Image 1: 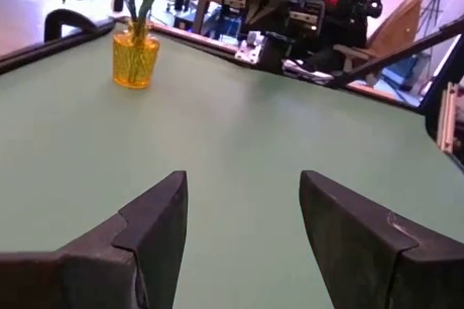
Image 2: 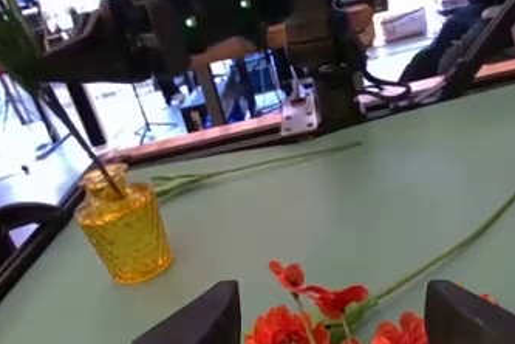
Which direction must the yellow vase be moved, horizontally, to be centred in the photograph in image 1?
right
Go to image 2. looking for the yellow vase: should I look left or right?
left
